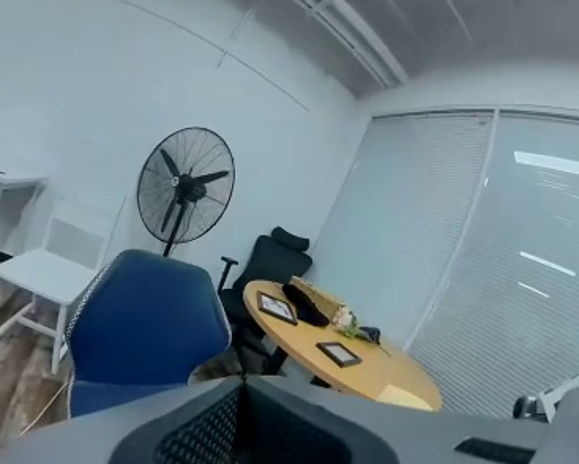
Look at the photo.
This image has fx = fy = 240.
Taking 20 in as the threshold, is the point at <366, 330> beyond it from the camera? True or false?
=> True.
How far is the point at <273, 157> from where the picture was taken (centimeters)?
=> 197.2 cm.
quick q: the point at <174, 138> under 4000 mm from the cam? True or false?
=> True.
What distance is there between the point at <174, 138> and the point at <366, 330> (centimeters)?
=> 158.8 cm.
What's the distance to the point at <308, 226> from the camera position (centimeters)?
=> 216.4 cm.
